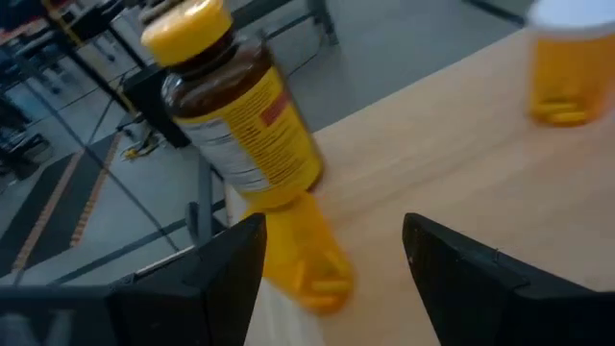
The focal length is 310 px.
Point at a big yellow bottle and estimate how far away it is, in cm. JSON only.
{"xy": [232, 107], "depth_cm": 16.8}
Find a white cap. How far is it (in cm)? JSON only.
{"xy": [575, 19], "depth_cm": 14.8}
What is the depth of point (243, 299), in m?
0.082
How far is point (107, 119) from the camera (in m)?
3.639
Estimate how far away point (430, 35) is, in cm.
222.4
